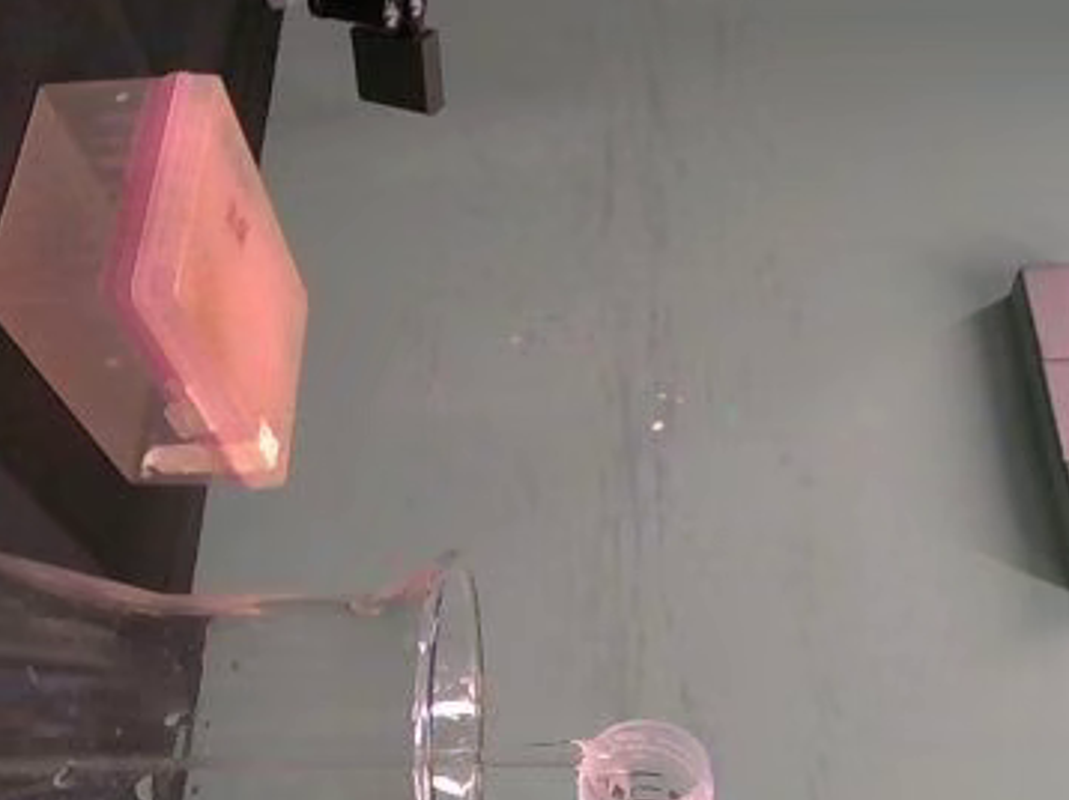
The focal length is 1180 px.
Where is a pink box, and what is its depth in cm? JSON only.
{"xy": [147, 285], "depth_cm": 31.2}
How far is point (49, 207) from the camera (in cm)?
32.3
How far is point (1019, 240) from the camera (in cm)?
95.4
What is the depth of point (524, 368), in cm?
91.5
